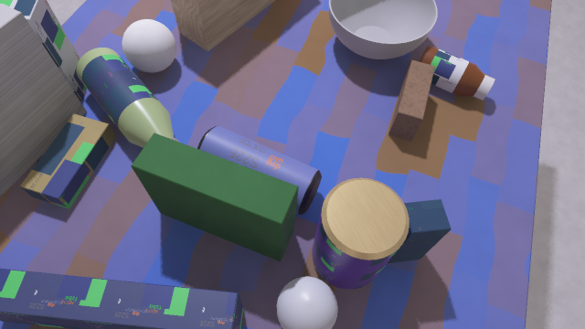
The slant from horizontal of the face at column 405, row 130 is 90 deg.
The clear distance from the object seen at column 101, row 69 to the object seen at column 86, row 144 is 0.005 m.
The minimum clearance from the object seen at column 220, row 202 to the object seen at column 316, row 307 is 0.029 m.
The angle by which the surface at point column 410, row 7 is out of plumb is 30 deg.
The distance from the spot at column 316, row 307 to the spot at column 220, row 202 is 0.123 m.
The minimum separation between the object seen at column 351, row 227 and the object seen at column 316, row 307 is 0.010 m.
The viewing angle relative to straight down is 30 deg.
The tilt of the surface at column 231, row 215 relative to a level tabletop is 90 deg.
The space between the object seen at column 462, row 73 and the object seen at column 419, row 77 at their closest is 0.004 m.
